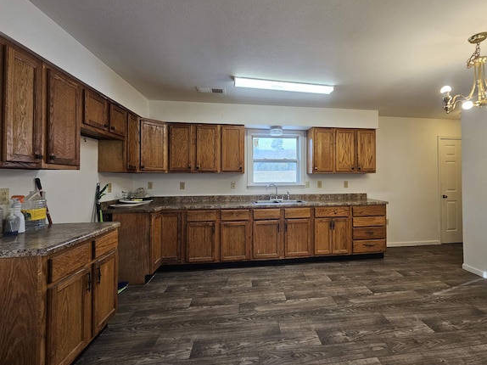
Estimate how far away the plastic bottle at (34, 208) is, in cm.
178.8
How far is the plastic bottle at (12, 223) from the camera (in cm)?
155.7
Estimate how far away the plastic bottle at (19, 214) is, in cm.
161.6
